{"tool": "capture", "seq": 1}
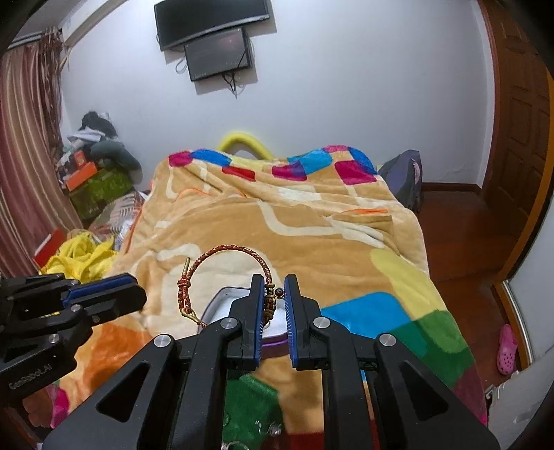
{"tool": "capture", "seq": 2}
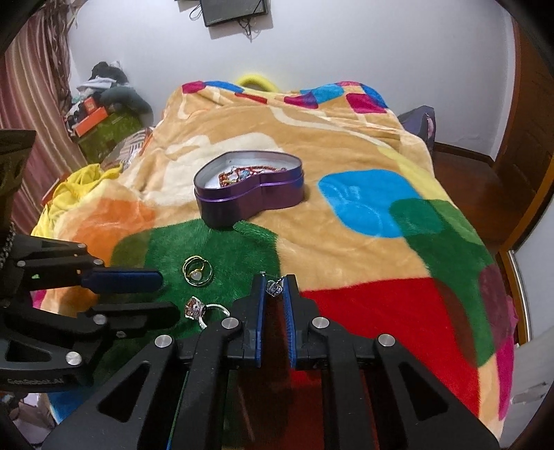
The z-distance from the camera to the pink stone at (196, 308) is 0.125m.
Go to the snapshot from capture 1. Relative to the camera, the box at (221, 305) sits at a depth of 0.221m.
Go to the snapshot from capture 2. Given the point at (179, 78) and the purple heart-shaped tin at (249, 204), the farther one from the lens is the point at (179, 78).
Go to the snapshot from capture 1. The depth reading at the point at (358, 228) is 0.371m.
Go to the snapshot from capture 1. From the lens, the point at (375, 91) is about 1.019m away.
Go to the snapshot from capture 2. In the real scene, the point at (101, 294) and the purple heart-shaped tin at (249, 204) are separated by 0.150m, point to point.
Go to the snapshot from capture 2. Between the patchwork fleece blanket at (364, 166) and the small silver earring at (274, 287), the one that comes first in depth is the small silver earring.
